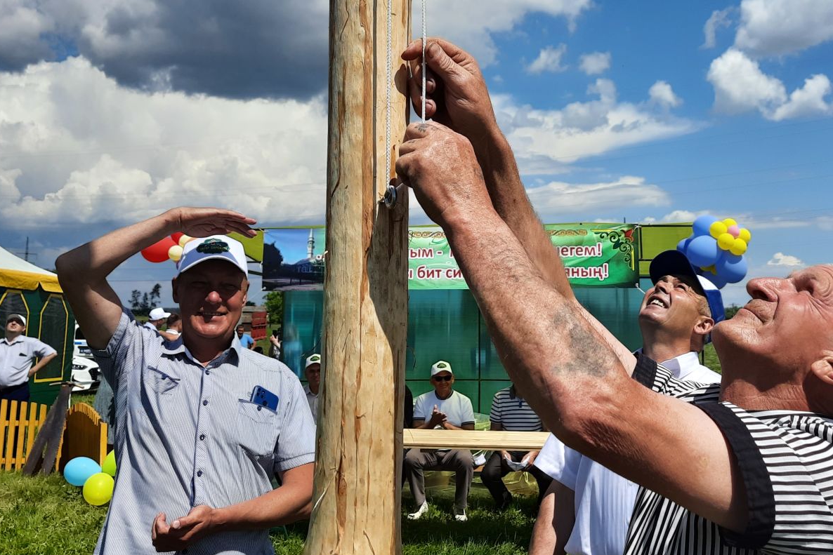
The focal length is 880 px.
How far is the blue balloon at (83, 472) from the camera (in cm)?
825.0
